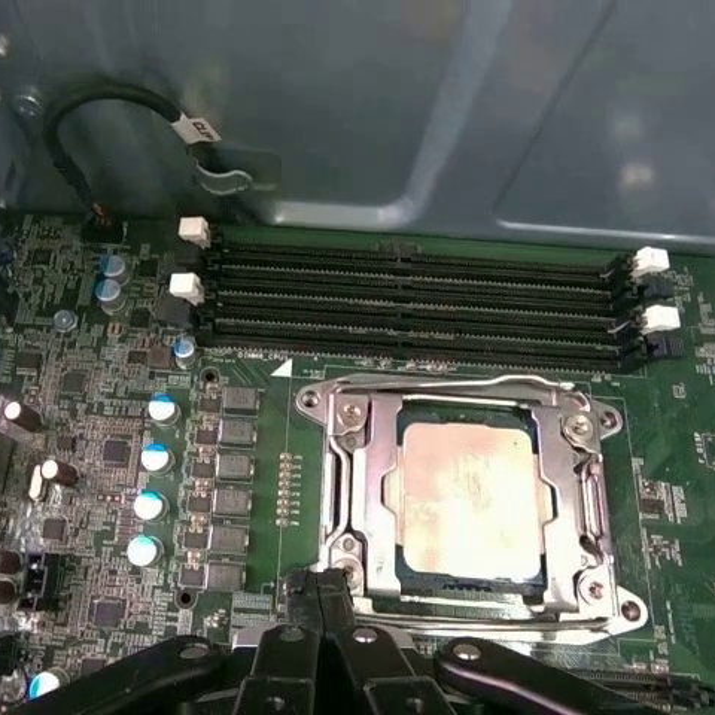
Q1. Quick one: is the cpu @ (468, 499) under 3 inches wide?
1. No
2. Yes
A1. 2

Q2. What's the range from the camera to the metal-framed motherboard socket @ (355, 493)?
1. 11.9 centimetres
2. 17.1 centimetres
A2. 2

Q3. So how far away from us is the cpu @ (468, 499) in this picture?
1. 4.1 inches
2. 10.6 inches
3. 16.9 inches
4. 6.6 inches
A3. 4

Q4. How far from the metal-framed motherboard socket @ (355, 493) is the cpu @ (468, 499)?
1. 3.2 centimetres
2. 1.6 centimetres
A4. 1

